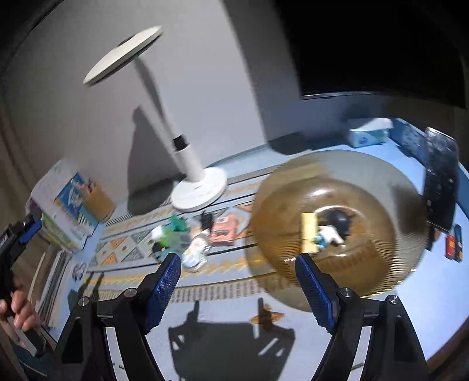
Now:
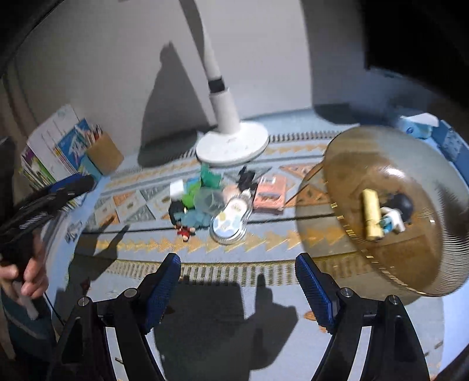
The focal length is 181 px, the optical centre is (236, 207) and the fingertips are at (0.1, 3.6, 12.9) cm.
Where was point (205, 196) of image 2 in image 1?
[176, 238]
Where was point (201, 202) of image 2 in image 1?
[174, 242]
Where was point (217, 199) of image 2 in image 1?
[185, 239]
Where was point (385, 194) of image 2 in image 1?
[324, 214]
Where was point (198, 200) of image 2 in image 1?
[172, 241]
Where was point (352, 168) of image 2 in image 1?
[292, 196]
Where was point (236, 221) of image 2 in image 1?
[197, 254]
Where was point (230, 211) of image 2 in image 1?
[194, 247]
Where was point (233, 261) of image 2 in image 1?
[198, 284]
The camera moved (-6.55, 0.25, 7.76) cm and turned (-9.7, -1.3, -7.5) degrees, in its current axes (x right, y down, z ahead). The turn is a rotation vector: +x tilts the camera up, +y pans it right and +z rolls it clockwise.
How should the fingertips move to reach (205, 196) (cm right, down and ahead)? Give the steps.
Match in image 1: (176, 238)
Lens distortion: too large to triangulate
Depth ≈ 24.0 cm
Right of the camera = (x - centre x) × depth / focal length = (205 - 236) × 24.0 / 181 = -4.1 cm
Down from the camera = (y - centre y) × depth / focal length = (196 - 207) × 24.0 / 181 = -1.5 cm
Offset = (right, down, depth) - fingertips = (-4.1, -1.5, 24.0) - (0.1, 3.6, 12.9) = (-4.2, -5.1, 11.1) cm
Between the fingers? no
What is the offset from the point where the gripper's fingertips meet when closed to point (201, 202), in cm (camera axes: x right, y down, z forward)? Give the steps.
Match in image 1: (174, 242)
Lens distortion: too large to triangulate
Depth ≈ 24.1 cm
Right of the camera = (x - centre x) × depth / focal length = (201 - 236) × 24.1 / 181 = -4.7 cm
Down from the camera = (y - centre y) × depth / focal length = (202 - 207) × 24.1 / 181 = -0.7 cm
Offset = (right, down, depth) - fingertips = (-4.7, -0.7, 24.1) - (0.1, 3.6, 12.9) = (-4.8, -4.3, 11.2) cm
Between the fingers? no
